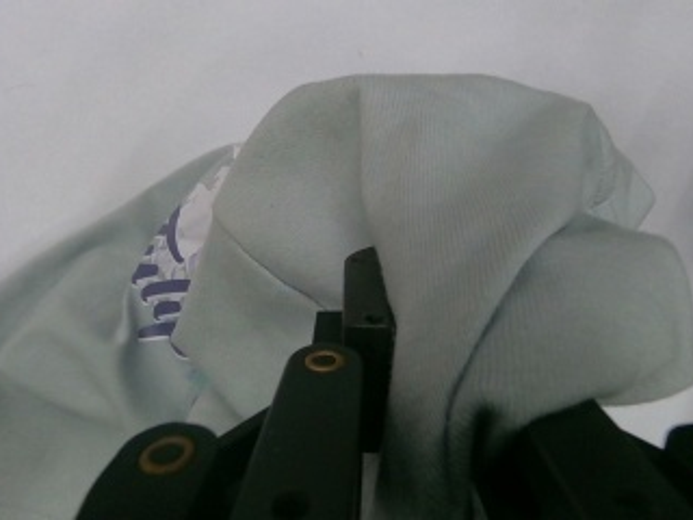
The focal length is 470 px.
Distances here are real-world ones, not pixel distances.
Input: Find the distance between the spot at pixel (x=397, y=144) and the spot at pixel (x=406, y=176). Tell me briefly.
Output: My estimate is 8 mm.
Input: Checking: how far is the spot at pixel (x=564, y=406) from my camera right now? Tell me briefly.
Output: 64 mm, roughly.
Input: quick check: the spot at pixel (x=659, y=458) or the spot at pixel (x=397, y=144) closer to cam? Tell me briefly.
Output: The spot at pixel (x=659, y=458) is nearer the lens.
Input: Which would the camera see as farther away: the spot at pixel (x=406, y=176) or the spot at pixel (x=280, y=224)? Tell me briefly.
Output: The more distant is the spot at pixel (x=280, y=224).
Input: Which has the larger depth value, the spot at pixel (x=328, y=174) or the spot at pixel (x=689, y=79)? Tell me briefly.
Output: The more distant is the spot at pixel (x=689, y=79).
